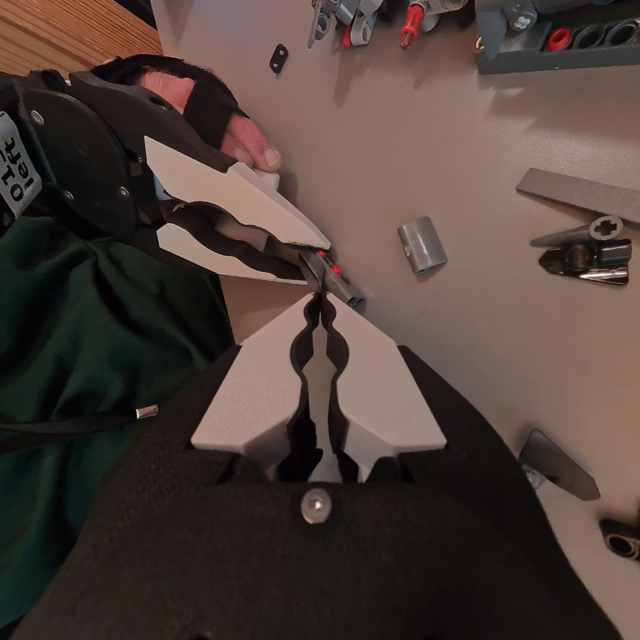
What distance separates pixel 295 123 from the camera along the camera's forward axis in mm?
184

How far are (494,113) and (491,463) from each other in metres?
0.131

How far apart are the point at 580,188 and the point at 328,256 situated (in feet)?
0.378

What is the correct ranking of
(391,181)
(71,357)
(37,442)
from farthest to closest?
(71,357) → (37,442) → (391,181)

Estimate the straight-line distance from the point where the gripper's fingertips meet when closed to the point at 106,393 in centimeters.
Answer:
20.0

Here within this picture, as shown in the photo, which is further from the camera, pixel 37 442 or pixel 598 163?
pixel 37 442

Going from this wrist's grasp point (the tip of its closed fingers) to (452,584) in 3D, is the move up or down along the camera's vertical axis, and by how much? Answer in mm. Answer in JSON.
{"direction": "down", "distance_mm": 55}

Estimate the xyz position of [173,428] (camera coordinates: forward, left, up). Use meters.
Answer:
(0.067, 0.036, -0.027)

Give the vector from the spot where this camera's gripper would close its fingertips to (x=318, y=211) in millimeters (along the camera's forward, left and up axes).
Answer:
(22, 2, 56)

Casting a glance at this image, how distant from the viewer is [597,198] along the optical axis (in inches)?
3.46

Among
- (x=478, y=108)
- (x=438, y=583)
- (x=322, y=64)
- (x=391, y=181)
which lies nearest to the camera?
(x=438, y=583)

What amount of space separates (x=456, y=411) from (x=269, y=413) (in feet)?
0.163

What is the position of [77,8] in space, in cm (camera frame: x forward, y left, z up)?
(41.0, 37.1, 47.6)

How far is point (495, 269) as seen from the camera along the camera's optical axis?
0.112 metres

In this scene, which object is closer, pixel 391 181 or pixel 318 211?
pixel 391 181

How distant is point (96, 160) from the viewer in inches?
5.37

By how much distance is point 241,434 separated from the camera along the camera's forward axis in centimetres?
6.5

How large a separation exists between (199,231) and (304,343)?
11.1 cm

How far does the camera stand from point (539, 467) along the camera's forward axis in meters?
0.100

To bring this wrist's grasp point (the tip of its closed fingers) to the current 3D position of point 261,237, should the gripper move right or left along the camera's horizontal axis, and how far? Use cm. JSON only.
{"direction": "left", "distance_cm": 4.1}

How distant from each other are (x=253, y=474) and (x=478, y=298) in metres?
0.110

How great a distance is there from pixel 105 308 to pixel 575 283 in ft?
1.006

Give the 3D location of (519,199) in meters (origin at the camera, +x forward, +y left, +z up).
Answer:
(0.106, -0.079, 0.047)

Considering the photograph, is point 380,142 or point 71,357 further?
point 71,357

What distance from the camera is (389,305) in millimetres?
144

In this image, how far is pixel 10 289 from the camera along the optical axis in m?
0.217

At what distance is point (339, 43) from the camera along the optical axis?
0.157 meters
